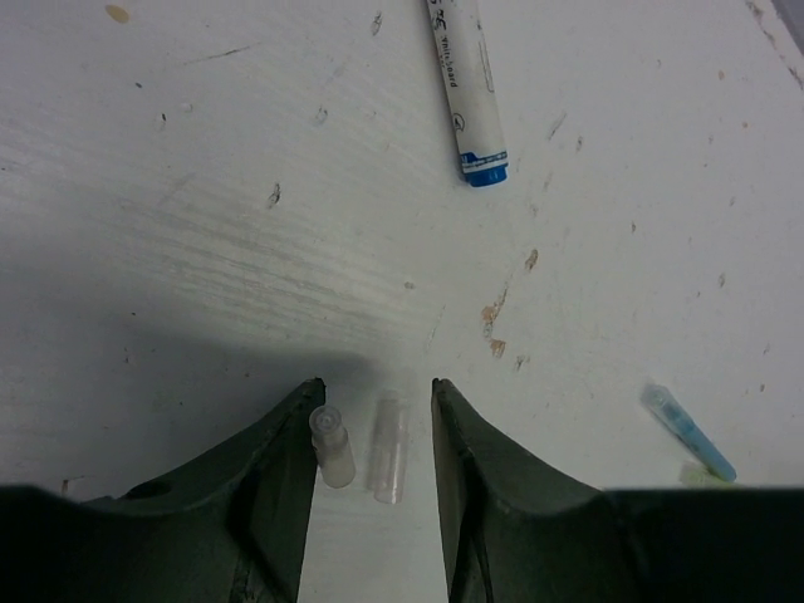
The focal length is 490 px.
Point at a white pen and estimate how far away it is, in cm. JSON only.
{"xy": [456, 44], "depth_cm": 15.1}
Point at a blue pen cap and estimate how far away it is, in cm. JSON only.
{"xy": [495, 175], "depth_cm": 16.4}
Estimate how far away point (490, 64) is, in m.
0.17
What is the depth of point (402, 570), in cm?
18.1
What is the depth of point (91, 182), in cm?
11.4
